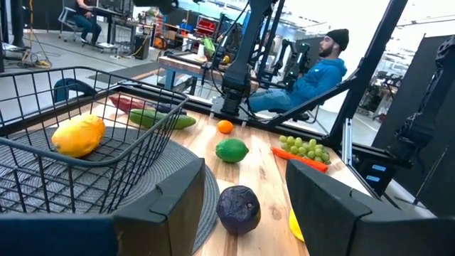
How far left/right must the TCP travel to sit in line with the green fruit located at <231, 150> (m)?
left by 0.007
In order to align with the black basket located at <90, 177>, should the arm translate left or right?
left
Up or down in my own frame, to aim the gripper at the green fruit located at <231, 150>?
down
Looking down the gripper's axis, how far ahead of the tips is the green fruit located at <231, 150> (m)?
0.341
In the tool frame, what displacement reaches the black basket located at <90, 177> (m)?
left by 0.218 / down by 0.128 / forward by 0.200
